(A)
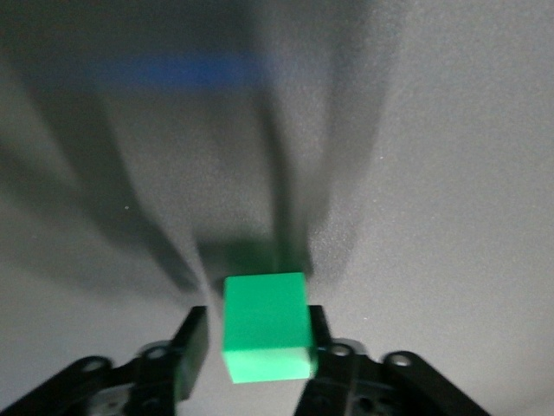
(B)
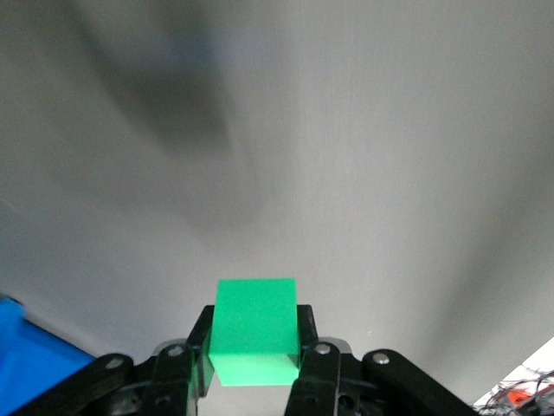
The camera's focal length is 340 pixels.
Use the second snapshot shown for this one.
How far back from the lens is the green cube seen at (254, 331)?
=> 129 millimeters
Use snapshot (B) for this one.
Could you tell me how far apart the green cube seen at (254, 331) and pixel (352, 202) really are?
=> 136 millimeters
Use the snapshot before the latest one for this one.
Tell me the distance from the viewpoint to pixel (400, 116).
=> 97 millimeters
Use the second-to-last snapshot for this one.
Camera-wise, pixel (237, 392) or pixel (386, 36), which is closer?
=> pixel (386, 36)
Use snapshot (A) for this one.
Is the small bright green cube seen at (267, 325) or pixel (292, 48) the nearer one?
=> pixel (292, 48)
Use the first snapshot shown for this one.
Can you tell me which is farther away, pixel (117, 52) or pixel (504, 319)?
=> pixel (504, 319)
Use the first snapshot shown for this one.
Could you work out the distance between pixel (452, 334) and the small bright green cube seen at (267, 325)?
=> 136 millimeters
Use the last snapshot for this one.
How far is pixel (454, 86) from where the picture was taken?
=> 181 millimeters
